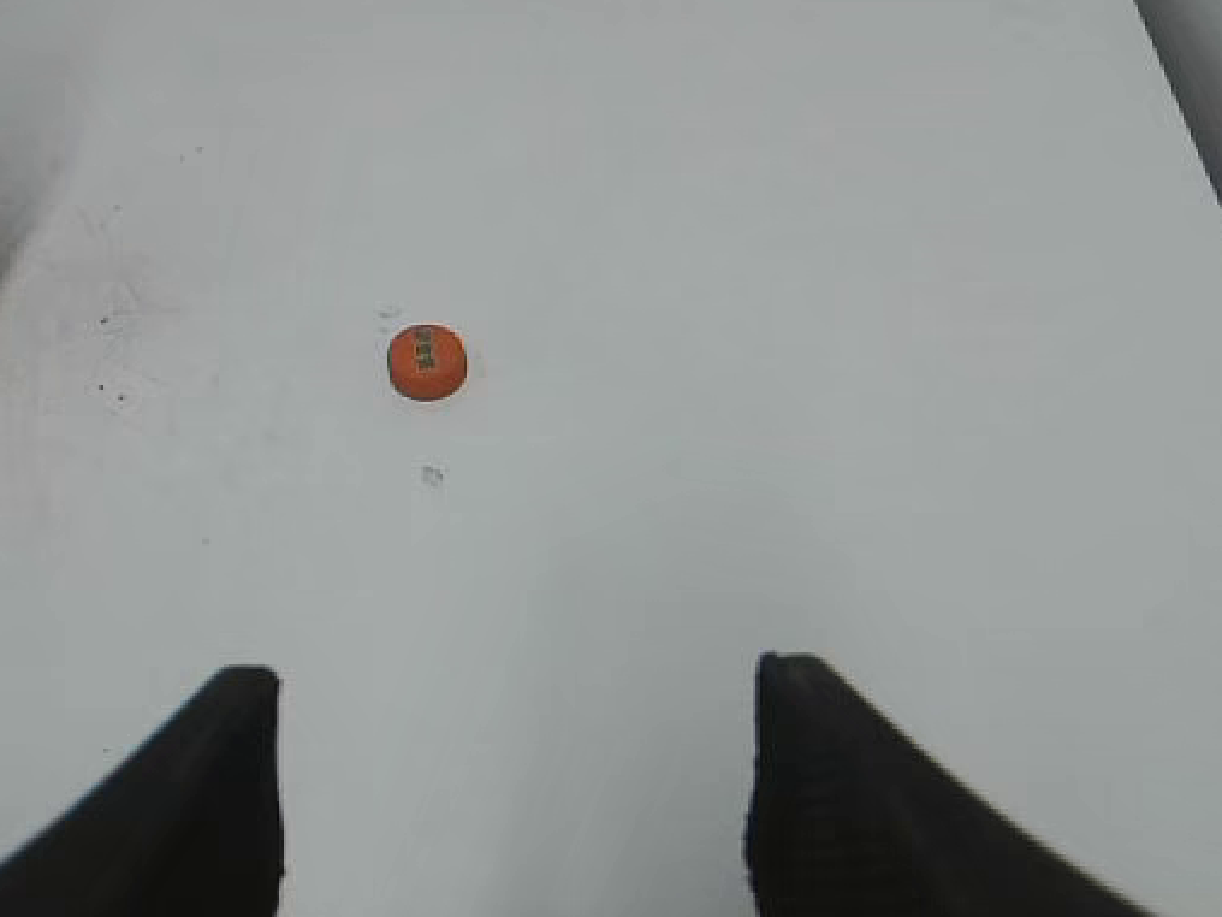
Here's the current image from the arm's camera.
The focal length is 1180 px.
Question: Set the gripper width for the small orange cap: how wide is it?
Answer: 28 mm

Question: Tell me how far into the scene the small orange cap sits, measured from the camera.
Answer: 436 mm

